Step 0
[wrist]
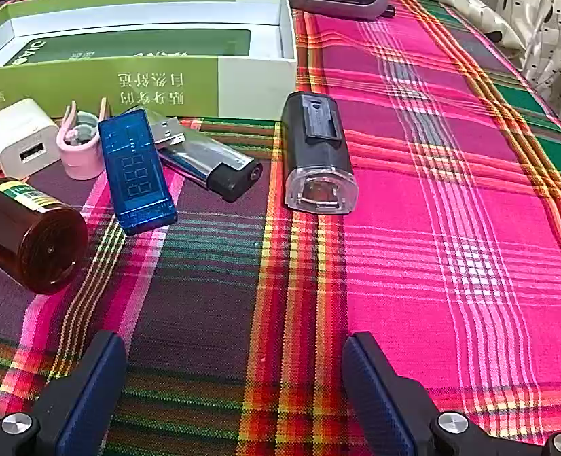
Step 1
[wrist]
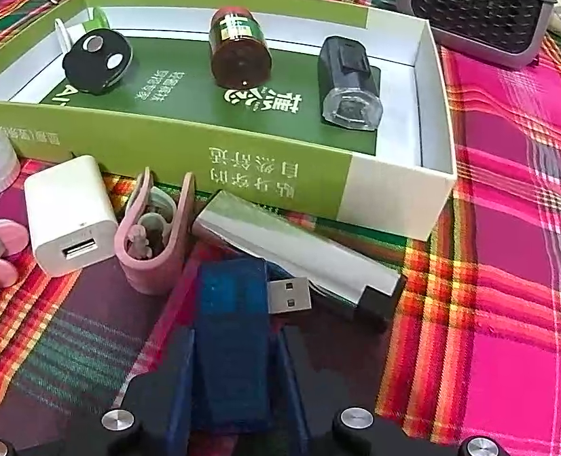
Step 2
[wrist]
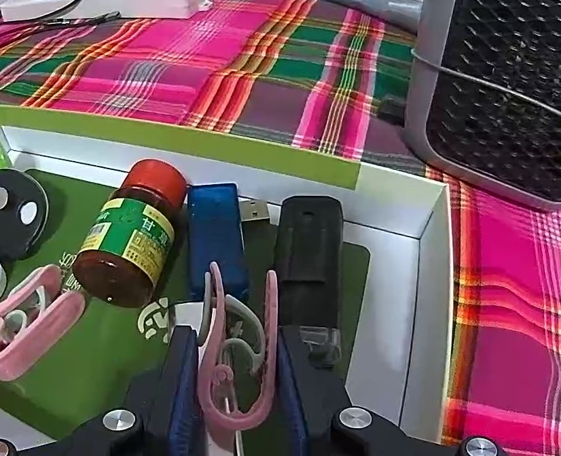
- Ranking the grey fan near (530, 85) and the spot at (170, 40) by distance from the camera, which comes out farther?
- The spot at (170, 40)
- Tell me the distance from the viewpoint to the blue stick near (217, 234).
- Around 16cm
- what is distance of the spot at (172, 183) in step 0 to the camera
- Around 17cm
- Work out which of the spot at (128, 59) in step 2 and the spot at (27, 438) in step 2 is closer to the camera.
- The spot at (27, 438) in step 2
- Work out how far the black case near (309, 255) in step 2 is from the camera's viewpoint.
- Around 15cm
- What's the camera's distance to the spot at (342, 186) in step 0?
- Around 16cm
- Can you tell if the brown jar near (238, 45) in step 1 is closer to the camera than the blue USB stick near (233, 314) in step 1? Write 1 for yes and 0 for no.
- 0
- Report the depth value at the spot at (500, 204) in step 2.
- Around 21cm
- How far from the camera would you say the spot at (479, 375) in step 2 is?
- Around 14cm
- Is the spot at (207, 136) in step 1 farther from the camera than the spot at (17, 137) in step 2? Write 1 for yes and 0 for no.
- 0
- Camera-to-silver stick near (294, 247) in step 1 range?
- Around 14cm
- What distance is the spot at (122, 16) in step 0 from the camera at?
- Around 29cm
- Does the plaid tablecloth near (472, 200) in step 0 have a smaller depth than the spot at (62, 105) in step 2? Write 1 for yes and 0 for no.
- 1
